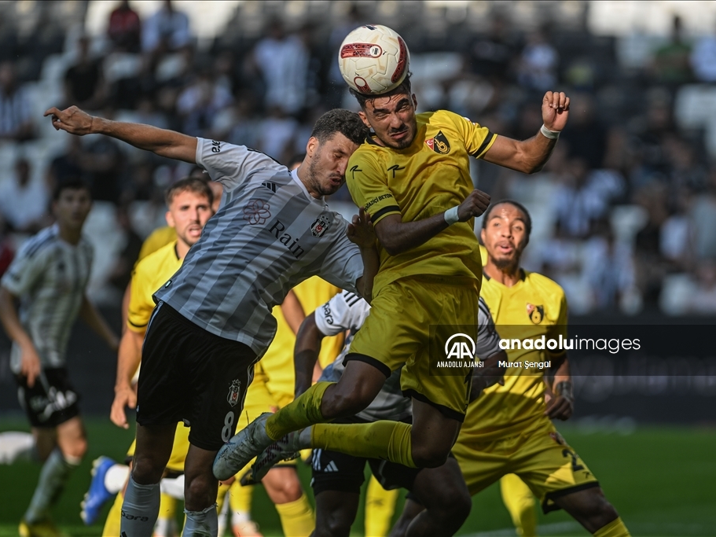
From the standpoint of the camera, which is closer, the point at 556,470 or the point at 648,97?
the point at 556,470

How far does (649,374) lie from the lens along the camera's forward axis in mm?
32200

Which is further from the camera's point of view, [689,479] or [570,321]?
[570,321]

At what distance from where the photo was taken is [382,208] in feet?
36.8

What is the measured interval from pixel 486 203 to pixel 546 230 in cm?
2734

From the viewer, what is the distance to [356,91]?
1166cm

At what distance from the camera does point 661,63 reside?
135 ft

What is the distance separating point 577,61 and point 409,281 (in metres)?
29.2

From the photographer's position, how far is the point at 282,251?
1192 cm

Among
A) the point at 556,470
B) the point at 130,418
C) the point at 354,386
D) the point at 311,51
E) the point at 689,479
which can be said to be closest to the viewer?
the point at 354,386

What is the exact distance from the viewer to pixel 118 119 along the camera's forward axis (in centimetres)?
3805

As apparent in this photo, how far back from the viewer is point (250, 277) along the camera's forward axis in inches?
465

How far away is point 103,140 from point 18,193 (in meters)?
1.59

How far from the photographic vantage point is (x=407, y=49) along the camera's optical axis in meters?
11.9

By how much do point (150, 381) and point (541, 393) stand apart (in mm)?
3378

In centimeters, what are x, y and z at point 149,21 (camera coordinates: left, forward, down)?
(365, 3992, -433)

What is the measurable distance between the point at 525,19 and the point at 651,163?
460 cm

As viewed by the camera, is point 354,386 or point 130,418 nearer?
point 354,386

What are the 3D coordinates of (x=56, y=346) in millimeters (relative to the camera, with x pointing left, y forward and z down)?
(2434, 18371, 628)

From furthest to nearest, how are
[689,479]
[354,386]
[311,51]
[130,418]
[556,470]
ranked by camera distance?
[311,51], [130,418], [689,479], [556,470], [354,386]

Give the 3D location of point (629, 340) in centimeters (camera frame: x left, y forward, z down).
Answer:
(-347, 2903, 91)

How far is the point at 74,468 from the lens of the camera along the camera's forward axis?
55.3ft

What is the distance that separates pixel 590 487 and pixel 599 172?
23650 millimetres
